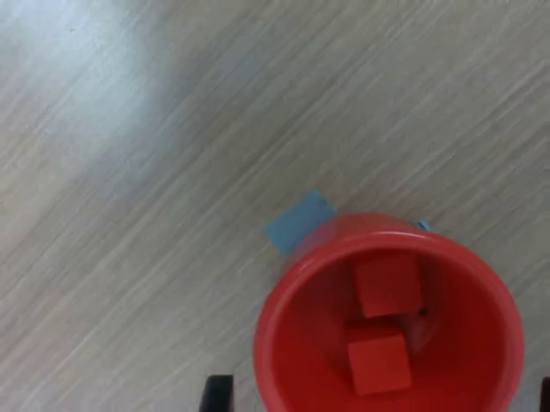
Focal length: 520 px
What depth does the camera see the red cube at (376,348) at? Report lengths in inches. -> 9.1in
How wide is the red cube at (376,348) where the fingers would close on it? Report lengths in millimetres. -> 25mm
